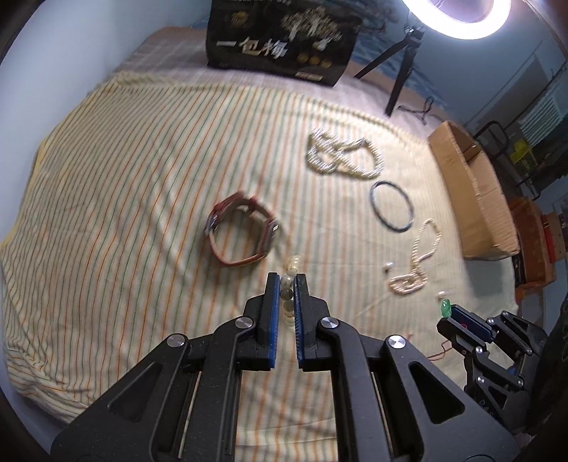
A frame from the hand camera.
Operator: Estimate how far from the lens the striped sheet seen at (124,185) is.
Robot: About 17.6 cm.
Operator: How far apart, point to point, are the spot at (309,189) and the striped sheet seen at (124,185)?
Robot: About 19.4 cm.
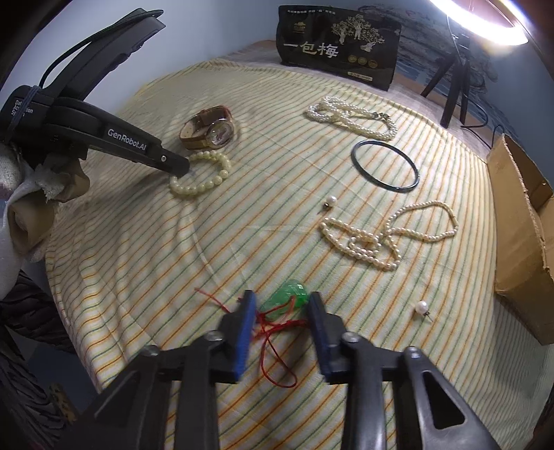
Operator: Estimate how far from the lens the green pendant seen at (287,296) is.
Robot: About 12.2 cm.
Operator: How far apart, point to point, are the green pendant seen at (287,296) and the spot at (177,303)?
Robot: About 7.3 cm.
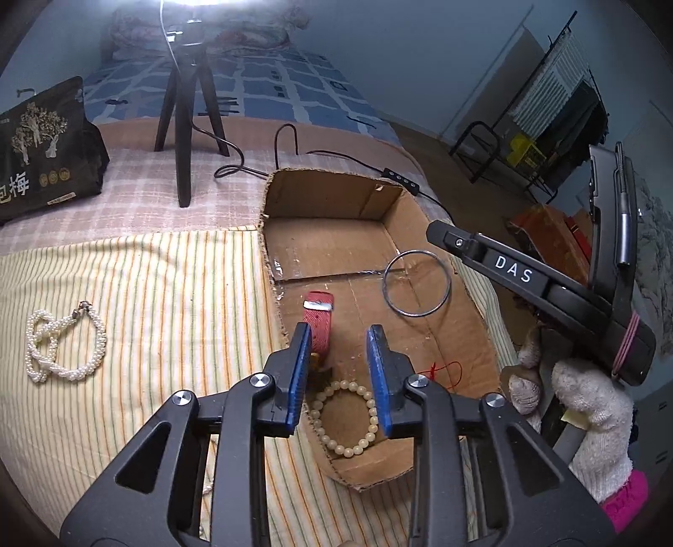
Operator: Estimate how far from the lens the red strap seen at (320,320) is.
Robot: About 17.0 cm.
Operator: How far apart, point to point, are the bed seen at (269,88) and the yellow striped cloth seen at (160,295)?
Robot: About 60.1 cm.
